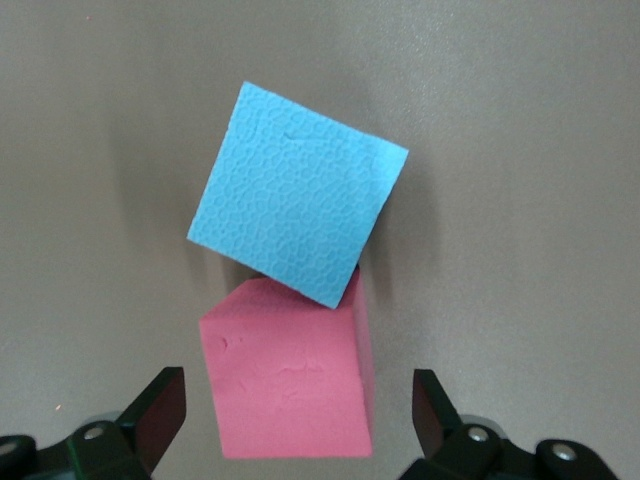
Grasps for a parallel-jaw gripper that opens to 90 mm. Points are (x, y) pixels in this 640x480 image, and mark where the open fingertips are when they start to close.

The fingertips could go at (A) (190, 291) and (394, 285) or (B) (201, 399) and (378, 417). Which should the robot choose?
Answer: A

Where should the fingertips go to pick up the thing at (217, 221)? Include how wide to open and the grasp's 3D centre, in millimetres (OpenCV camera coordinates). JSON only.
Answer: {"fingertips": [[205, 281], [377, 275]], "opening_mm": 75, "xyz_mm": [-15, 15, 165]}

